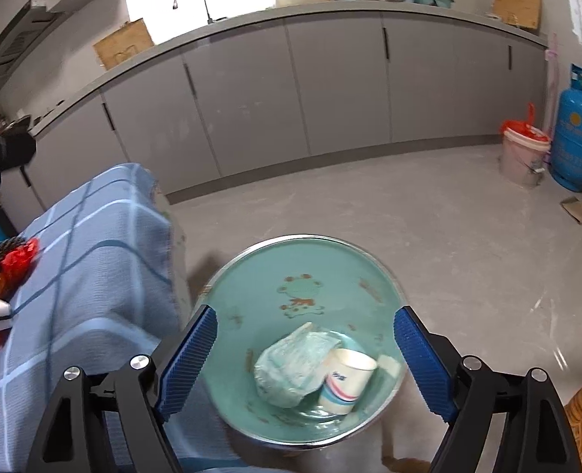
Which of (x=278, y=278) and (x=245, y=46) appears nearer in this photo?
(x=278, y=278)

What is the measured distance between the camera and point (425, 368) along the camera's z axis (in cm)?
7.5

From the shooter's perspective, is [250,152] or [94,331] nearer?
[94,331]

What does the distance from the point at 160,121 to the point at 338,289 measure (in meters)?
1.08

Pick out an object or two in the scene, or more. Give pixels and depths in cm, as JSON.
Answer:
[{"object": "teal basin", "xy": [338, 267], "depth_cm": 30.7}, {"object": "white paper cup", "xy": [348, 381], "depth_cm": 31.4}, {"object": "crumpled pale plastic wrapper", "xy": [295, 366], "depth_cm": 35.1}]

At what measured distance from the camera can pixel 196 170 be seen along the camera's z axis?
1.18 metres

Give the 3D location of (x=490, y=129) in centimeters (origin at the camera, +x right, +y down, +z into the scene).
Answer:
(114.4, -62.9, 111.9)

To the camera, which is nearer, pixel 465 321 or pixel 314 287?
pixel 314 287

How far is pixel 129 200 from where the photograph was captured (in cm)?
30.5

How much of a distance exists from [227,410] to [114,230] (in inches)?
8.35

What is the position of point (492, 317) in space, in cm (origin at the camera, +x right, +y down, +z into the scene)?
(53.8, 21.9, 53.6)

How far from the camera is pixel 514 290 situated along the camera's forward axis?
567mm

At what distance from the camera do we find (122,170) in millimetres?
431

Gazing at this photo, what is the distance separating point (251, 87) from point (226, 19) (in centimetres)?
32.2

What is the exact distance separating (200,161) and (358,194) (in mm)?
730

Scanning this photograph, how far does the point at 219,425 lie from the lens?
0.16m

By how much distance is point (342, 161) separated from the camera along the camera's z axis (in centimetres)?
123.6

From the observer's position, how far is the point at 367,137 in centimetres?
115.5
